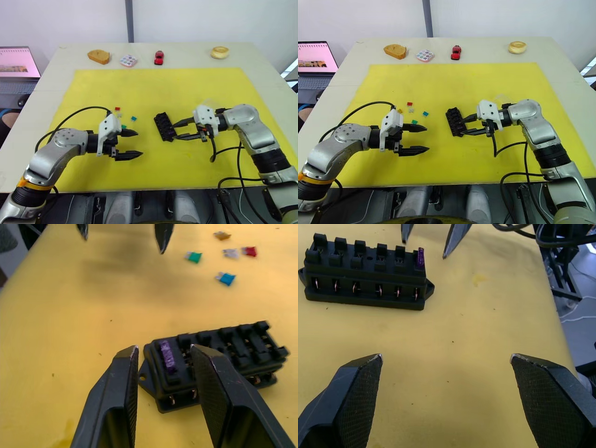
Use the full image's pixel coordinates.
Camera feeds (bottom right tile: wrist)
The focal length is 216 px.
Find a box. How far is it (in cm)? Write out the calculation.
Pixel: (365, 280)
Edges: (304, 265), (426, 277)
Size in the image = sqrt((426 - 304)^2 + (277 - 265)^2) = 123 px
Physical size ≈ 8.5 cm
Depth = focal length * physical size / size in the image = 216 * 8.5 / 123 = 14.9 cm
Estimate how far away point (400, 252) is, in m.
0.165
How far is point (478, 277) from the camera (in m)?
0.208
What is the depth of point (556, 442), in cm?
6.7
